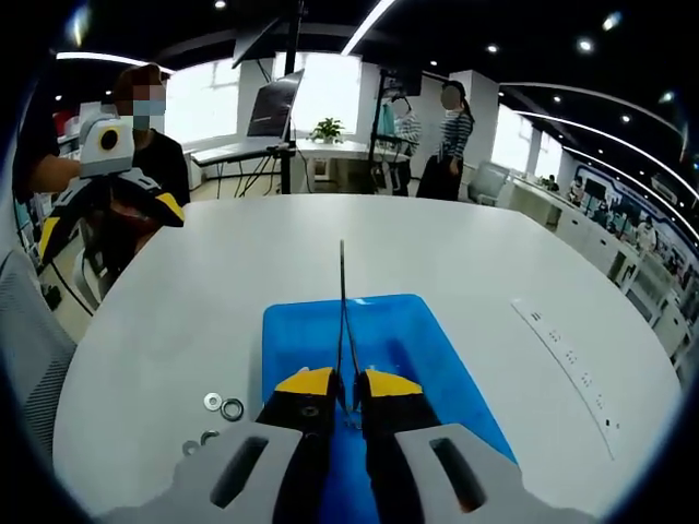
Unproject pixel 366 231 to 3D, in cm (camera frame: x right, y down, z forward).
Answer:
(2.7, -6.0, 39.8)

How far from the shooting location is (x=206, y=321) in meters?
0.195

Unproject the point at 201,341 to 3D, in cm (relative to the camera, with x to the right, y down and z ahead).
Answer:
(-13.9, 7.0, 17.5)

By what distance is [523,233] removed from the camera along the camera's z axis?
534 mm

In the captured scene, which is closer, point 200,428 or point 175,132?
point 200,428

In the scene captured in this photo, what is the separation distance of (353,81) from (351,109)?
0.594m

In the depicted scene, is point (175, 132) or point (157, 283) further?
point (175, 132)

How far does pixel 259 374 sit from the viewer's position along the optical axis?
16.0 centimetres

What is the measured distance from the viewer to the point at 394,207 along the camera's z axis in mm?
530

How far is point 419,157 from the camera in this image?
13.295 ft

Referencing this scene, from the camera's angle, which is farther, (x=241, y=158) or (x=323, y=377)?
(x=241, y=158)

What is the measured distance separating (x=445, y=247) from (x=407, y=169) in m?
2.173

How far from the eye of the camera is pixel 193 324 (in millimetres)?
188

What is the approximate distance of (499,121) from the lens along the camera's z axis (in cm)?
331.7

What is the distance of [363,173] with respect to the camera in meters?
2.551

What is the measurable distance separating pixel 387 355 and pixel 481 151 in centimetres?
434.8

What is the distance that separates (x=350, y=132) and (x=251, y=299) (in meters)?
4.270

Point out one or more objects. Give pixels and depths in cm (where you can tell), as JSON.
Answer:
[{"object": "washers", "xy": [213, 402], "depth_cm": 13.0}, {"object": "container", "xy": [415, 361], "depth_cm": 17.2}, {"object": "tweezers", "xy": [343, 318]}]
